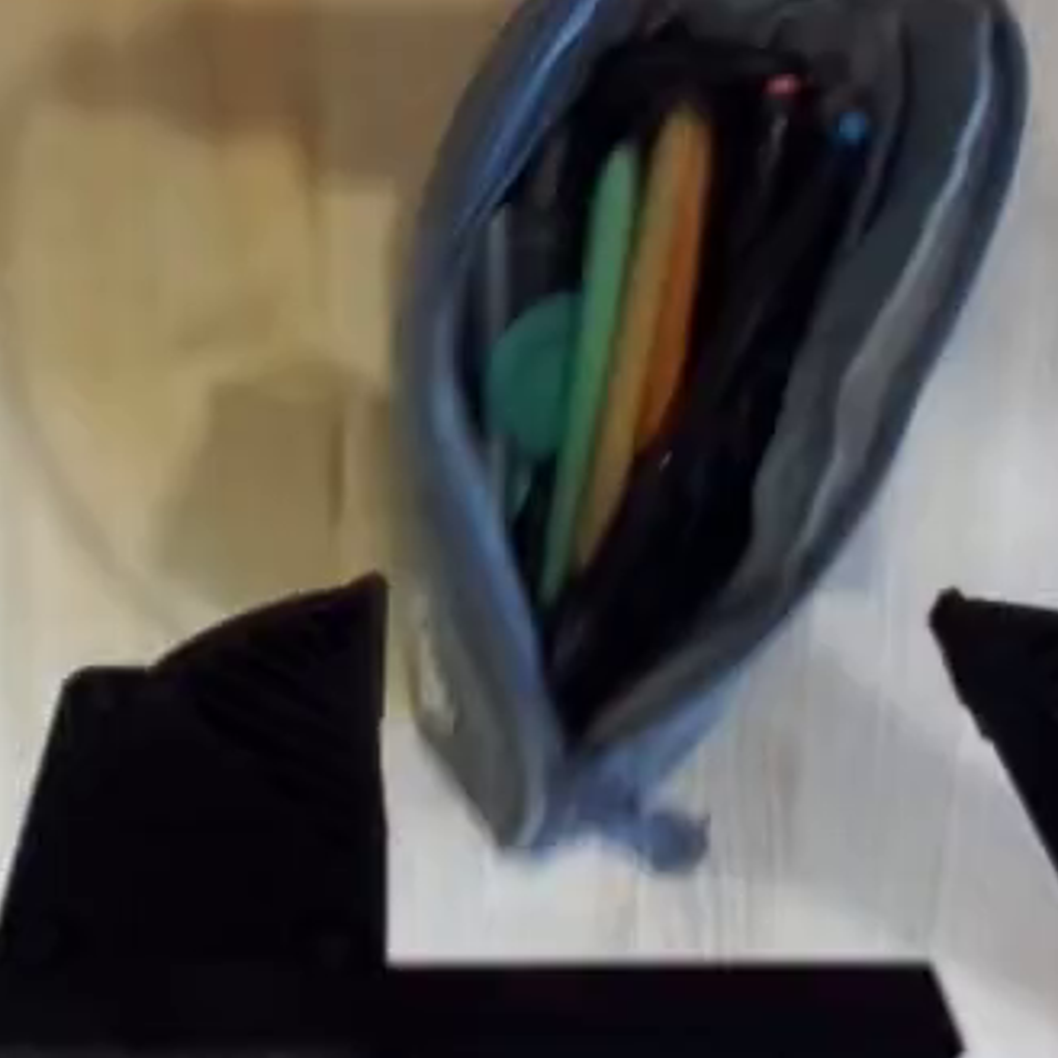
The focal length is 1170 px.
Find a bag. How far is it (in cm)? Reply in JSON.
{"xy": [709, 393], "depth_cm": 27.4}
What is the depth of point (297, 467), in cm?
32.9
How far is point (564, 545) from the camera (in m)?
0.288
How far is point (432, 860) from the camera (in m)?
0.359
